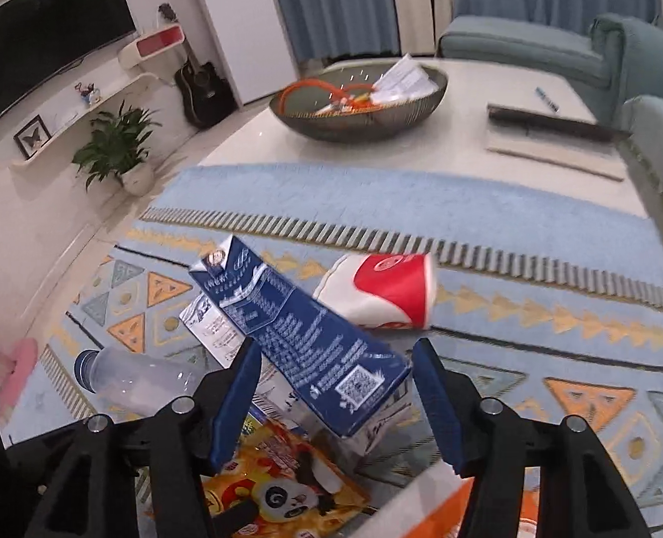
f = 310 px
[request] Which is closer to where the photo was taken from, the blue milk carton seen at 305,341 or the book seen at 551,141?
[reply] the blue milk carton
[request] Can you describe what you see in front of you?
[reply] Your black gripper is over a patterned cloth with cartons, a cup, a clear bottle and snack packaging on it, with a bowl, a guitar and a sofa farther back.
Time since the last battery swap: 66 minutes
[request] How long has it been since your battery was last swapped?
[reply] It has been 66 minutes since my last battery swap.
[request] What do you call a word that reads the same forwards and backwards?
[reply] A palindrome
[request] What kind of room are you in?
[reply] A living room
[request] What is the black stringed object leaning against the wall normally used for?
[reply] It is a guitar, used for playing music.
